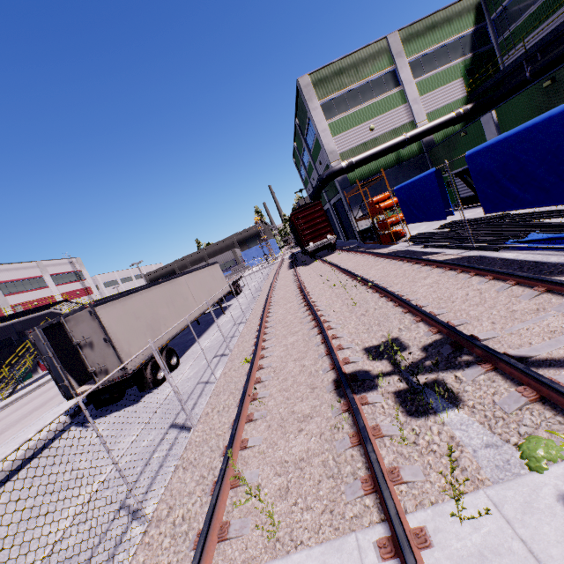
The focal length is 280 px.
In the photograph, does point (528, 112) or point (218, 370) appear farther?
point (528, 112)

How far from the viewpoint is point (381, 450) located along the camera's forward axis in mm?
3471

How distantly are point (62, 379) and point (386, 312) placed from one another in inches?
430

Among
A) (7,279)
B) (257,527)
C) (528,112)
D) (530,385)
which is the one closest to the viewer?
(257,527)

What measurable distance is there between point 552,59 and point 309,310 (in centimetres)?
2311

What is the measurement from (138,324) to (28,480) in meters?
5.37

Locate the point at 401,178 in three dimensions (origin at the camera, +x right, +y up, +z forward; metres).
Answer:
(10.71, 9.29, 25.30)

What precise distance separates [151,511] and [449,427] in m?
4.53

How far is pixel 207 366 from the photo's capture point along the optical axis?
10.3 meters

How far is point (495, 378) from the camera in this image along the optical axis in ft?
12.7

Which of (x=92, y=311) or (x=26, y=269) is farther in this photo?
(x=26, y=269)

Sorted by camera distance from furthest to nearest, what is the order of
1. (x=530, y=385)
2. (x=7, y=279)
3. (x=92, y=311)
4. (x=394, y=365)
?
(x=7, y=279)
(x=92, y=311)
(x=394, y=365)
(x=530, y=385)

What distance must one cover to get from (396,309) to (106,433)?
961 cm

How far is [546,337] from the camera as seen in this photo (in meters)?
4.21

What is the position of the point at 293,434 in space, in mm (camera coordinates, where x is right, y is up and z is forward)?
(174, -2412, 4449)

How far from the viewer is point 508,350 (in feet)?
14.0

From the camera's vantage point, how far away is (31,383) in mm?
29156

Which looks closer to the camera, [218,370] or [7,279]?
[218,370]

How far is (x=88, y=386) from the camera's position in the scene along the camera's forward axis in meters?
10.4

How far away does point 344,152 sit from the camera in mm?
25094

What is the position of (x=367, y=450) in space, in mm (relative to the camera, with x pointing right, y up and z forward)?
(1004, -1992, 3328)

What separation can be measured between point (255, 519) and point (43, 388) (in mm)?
28245

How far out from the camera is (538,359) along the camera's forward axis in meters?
3.89
